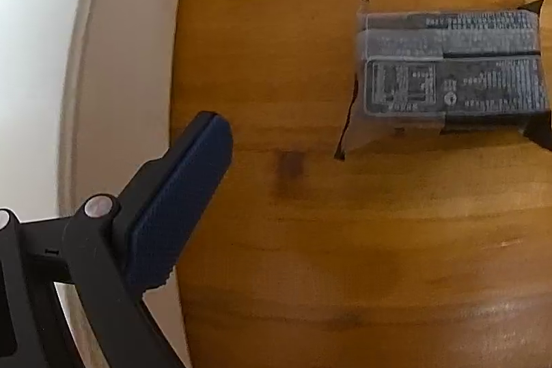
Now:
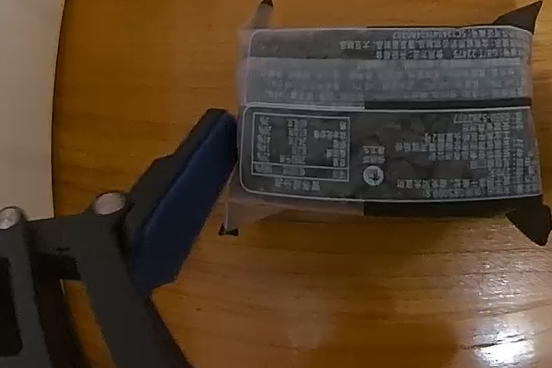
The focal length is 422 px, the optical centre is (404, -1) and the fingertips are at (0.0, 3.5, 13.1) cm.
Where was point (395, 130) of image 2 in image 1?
[463, 71]
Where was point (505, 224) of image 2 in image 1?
[526, 148]
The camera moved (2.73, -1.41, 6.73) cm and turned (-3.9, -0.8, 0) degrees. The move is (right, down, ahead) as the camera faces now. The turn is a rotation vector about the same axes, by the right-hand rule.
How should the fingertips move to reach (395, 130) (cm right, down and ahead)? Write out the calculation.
Match in image 1: (463, 71)
Lens distortion: small
Without the rotation = (463, 71) rotated by (3.9, 0.8, 0) degrees = (468, 42)
Disparity in y = 42 - 130 = -88 px
Pixels from centre = 42 - (-1) = 43 px
Depth = (focal length × move down - pixels from centre × move ahead) / disparity = (422 × (-1.41) - 43 × 6.73) / (-88) = (-595.02 - 289.39) / (-88) = -884.41 / (-88) = 10.1 cm
Right of the camera = (x - centre x) × depth / focal length = (395 - 404) × 10.1 / 422 = -0.2 cm
Down from the camera = (y - centre y) × depth / focal length = (130 - (-1)) × 10.1 / 422 = 3.1 cm
From the fingertips = (right, down, depth) - fingertips = (-0.2, 3.1, 10.1) - (0.0, 3.5, 13.1) = (-0.2, -0.4, -3.0) cm
Between the fingers? maybe
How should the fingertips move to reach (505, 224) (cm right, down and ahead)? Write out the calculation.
Match in image 1: (526, 148)
Lens distortion: too large to triangulate
Depth by eye ≈ 11.5 cm
Right of the camera ≈ 3.2 cm
Down from the camera ≈ 7.0 cm
From the fingertips = (right, down, depth) - fingertips = (3.2, 7.0, 11.5) - (0.0, 3.5, 13.1) = (3.2, 3.5, -1.6) cm
Between the fingers? no
